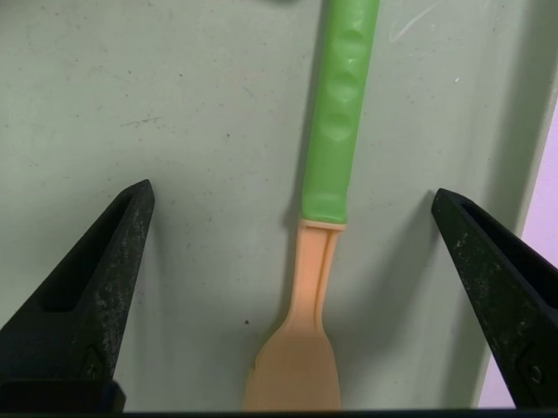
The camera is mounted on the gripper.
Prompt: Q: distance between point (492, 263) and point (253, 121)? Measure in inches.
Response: roughly 3.1 inches

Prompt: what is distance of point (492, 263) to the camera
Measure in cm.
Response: roughly 9.2 centimeters

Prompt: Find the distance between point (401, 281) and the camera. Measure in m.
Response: roughly 0.136 meters

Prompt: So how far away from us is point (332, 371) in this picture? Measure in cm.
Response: roughly 13.1 centimeters

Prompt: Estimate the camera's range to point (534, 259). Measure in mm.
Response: roughly 89 millimeters

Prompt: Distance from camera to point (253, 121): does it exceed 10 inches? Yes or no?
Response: no

